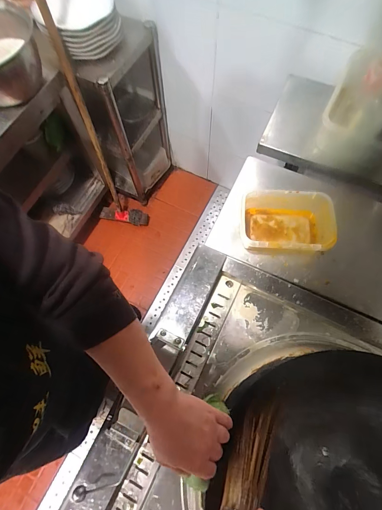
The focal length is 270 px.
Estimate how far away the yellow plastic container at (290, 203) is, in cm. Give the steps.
Opposite edges: (240, 219), (337, 223)
Actual size: about 23.0 cm
Size in the image = sqrt((337 - 240)^2 + (223 - 219)^2) = 97 px
Depth = focal length * actual size / size in the image = 270 * 23.0 / 97 = 64.0 cm
